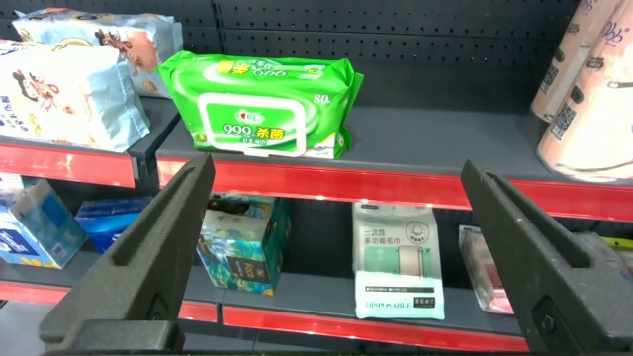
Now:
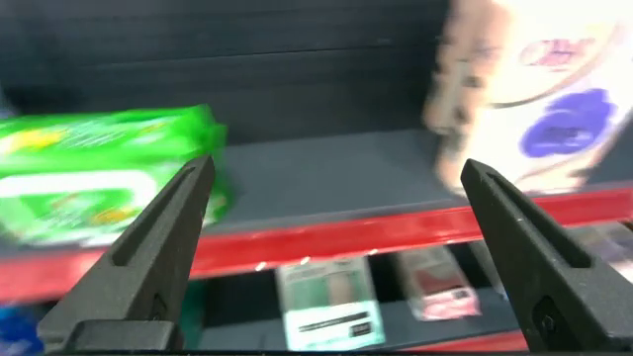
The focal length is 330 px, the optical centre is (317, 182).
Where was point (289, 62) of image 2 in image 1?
[404, 44]
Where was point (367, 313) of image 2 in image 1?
[432, 289]
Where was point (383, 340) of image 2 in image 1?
[442, 317]
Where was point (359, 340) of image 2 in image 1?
[421, 311]
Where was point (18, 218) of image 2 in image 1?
[206, 124]
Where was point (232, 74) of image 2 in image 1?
[352, 49]
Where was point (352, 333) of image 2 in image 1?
[415, 304]
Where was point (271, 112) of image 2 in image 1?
[382, 84]
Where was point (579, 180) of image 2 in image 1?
out of view
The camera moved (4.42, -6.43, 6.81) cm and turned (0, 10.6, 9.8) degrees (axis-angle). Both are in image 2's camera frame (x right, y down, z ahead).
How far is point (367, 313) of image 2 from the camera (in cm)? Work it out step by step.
In image 1: (432, 289)
Lens distortion: small
With the camera's turn undone = (432, 289) rotated by (0, -10.6, -9.8) degrees = (383, 269)
Disparity in y = 269 - 313 = -44 px
Pixels from centre = 269 - 182 = 87 px
Depth = (focal length * move down - pixels from centre * move ahead) / disparity = (330 * (-6.43) - 87 * 6.81) / (-44) = (-2121.9 - 592.47) / (-44) = -2714.37 / (-44) = 61.7 cm
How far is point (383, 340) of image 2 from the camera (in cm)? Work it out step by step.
In image 1: (442, 317)
Lens distortion: small
With the camera's turn undone = (442, 317) rotated by (0, -10.6, -9.8) degrees = (396, 293)
Disparity in y = 293 - 340 = -47 px
Pixels from centre = 293 - 182 = 111 px
Depth = (focal length * move down - pixels from centre * move ahead) / disparity = (330 * (-6.43) - 111 * 6.81) / (-47) = (-2121.9 - 755.91) / (-47) = -2877.81 / (-47) = 61.2 cm
